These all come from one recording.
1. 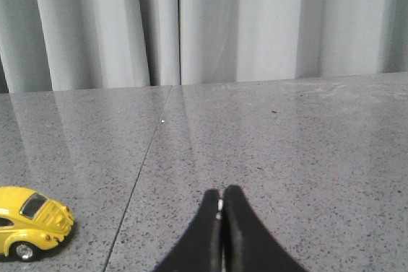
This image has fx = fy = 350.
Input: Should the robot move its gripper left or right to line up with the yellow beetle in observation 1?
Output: left
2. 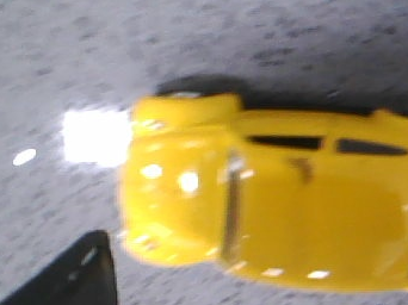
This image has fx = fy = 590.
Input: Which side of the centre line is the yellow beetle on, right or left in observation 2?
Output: right
